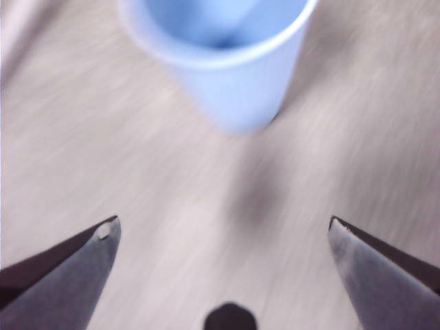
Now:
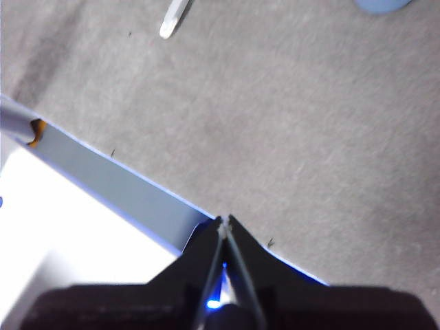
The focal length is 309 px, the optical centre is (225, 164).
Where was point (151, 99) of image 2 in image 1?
out of view
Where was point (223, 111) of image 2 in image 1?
hidden
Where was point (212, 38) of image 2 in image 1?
[37, 138]
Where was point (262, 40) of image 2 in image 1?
[106, 146]
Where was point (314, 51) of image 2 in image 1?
[173, 167]
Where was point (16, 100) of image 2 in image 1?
out of view
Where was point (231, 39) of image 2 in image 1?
[63, 141]
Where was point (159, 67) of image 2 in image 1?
out of view
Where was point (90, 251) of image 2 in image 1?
out of view
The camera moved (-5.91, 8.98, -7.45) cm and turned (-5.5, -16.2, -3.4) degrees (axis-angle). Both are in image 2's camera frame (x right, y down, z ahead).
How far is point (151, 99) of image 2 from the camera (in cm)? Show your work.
Same point in image 1: out of view, so can't triangulate
Depth ≈ 37.3 cm
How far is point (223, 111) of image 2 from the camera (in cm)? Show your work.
Same point in image 1: hidden, so can't triangulate
Depth ≈ 33.0 cm
